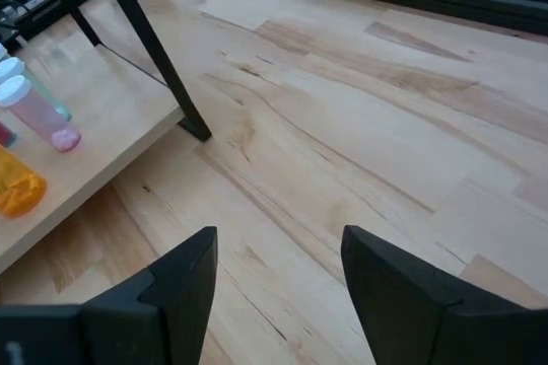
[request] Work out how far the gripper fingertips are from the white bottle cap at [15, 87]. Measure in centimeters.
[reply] Looks like 23.5 centimeters.
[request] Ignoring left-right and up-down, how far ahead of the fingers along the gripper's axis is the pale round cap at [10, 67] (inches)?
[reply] 7.0 inches in the pointing direction.
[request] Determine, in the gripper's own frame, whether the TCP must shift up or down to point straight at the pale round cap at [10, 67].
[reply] In the end effector's frame, the vertical direction toward the pale round cap at [10, 67] is up.
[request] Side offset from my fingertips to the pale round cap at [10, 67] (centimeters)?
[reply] Something like 19.8 centimeters left.
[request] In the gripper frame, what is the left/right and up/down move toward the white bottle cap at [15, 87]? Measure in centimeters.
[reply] The gripper should go 17.8 centimeters left and 3.7 centimeters up.
